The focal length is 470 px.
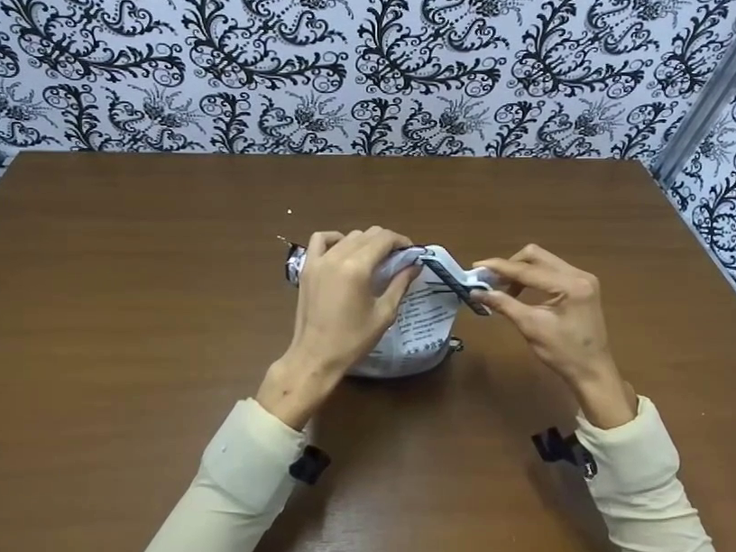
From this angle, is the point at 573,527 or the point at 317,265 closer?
the point at 317,265

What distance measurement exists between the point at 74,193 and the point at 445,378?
2.201 ft

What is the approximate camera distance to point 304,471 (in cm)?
37.5

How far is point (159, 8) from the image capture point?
621 millimetres

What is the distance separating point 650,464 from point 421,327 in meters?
0.213

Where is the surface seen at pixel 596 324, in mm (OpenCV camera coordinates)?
(189, 40, 391)

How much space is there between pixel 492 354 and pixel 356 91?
1.461 ft

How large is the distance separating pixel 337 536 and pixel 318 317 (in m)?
0.224

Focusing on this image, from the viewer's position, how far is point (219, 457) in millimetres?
348

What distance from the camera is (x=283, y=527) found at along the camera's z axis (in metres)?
0.451

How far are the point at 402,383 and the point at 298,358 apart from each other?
219mm

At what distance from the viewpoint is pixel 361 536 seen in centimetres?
44.7

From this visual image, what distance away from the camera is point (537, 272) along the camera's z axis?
1.340 feet

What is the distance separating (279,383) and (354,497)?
0.177 meters

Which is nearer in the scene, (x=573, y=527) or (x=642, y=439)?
(x=642, y=439)

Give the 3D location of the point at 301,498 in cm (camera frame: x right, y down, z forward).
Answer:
(-6.6, 22.0, 47.0)

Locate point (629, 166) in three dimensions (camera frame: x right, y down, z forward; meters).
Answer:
(0.479, -0.199, 0.859)

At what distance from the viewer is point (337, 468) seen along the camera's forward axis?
19.26 inches

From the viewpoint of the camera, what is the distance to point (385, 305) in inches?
15.46

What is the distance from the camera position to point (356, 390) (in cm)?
54.8
